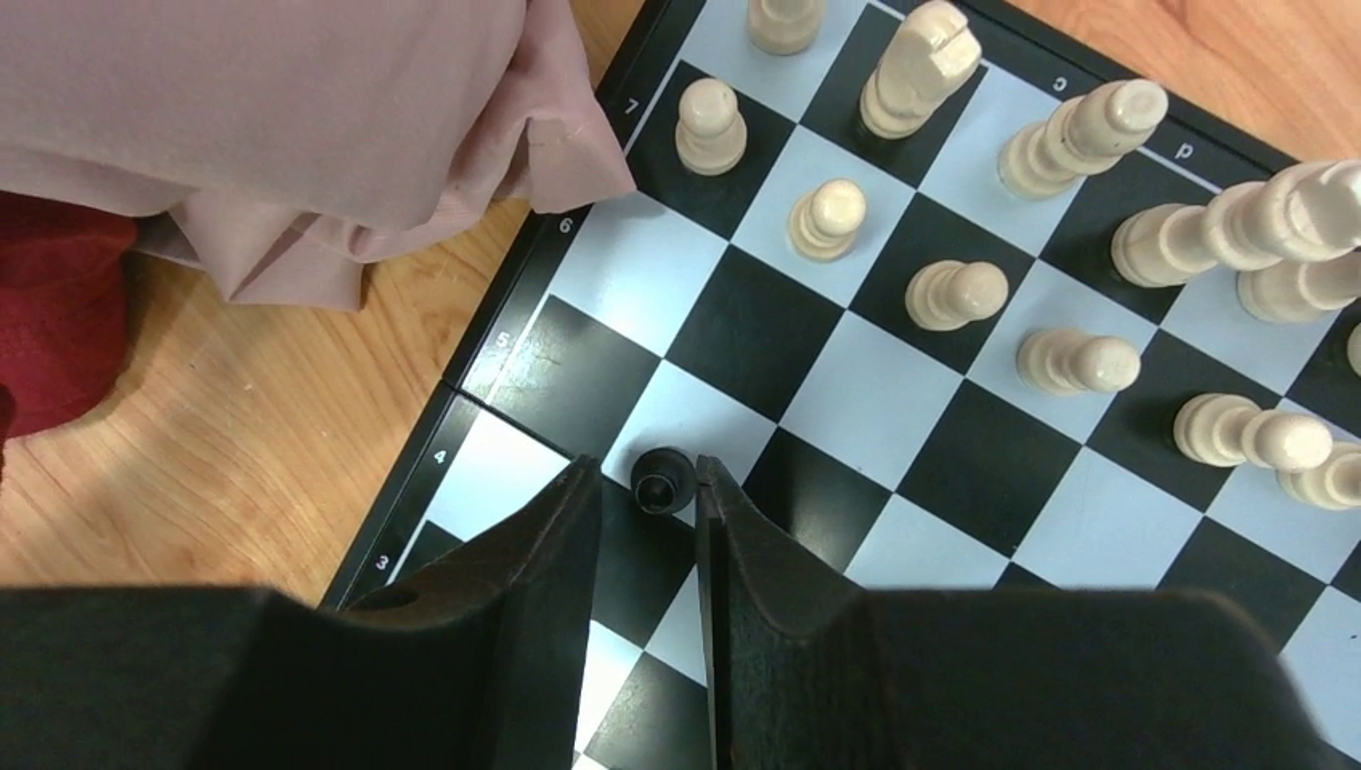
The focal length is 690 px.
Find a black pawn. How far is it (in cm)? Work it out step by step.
Position in the image: (663, 482)
Endpoints: (663, 448), (663, 514)
Apparent size = 514 - 448 = 66 px
Real size ~ 1.5 cm
Distance from the camera = focal length * real size / apparent size = 690 * 1.5 / 66 = 15.7 cm
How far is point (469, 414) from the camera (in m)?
0.171
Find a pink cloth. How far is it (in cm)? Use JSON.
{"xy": [323, 127], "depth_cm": 8.4}
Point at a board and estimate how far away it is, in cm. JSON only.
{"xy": [663, 336], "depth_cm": 16.6}
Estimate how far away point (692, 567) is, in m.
0.168
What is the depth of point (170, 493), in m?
0.196
